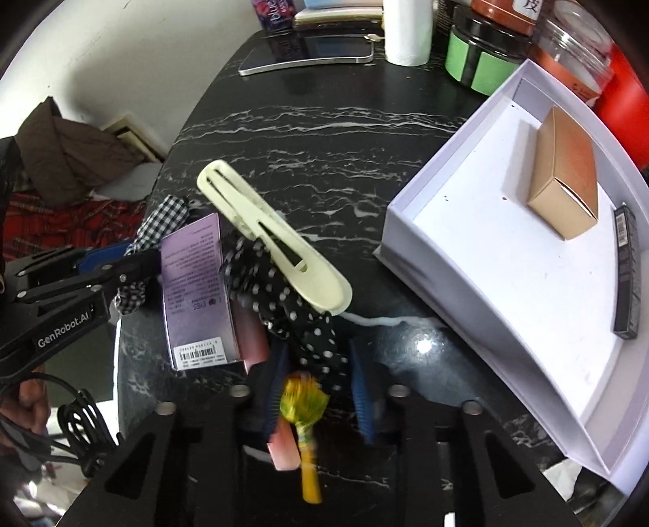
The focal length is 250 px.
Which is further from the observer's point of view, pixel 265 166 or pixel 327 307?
pixel 265 166

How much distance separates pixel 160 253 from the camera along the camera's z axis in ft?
0.486

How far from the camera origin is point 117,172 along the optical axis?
0.476 m

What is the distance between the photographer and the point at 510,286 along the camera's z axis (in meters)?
0.114

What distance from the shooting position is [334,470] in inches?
4.49

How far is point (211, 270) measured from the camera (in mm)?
133

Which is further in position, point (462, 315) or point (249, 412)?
point (462, 315)

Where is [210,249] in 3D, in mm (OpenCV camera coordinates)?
(-64, -16, 136)

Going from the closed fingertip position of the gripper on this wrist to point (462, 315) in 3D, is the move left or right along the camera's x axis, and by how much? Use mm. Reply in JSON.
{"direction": "right", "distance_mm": 61}

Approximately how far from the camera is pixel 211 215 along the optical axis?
14.1 centimetres

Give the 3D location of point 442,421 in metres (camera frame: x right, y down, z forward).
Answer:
(0.039, 0.046, 0.063)

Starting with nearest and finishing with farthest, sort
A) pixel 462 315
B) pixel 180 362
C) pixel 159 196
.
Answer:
pixel 462 315 → pixel 180 362 → pixel 159 196

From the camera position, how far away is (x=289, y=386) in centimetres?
10.6

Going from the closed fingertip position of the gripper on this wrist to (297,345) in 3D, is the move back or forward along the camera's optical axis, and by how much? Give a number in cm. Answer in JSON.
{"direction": "back", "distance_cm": 2.0}

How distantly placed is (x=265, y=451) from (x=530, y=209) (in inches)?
9.06

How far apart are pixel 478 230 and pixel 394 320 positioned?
0.073m

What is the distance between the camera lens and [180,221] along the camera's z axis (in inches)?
6.17

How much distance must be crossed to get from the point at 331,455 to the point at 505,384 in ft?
0.361

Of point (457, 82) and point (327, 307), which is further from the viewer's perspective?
point (457, 82)

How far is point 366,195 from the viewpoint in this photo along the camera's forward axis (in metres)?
0.144

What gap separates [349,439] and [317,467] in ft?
0.093

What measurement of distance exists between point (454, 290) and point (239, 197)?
0.378 ft

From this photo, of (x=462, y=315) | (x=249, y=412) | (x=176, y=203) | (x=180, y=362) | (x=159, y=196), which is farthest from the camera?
(x=159, y=196)

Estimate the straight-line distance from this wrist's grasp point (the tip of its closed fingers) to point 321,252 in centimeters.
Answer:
5.2

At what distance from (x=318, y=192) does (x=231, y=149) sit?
87mm

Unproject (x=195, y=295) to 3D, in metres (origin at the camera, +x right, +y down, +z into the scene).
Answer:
(-0.072, 0.011, 0.132)

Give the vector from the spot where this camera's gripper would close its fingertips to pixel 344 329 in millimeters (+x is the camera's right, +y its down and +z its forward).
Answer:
(12, -8, 1)
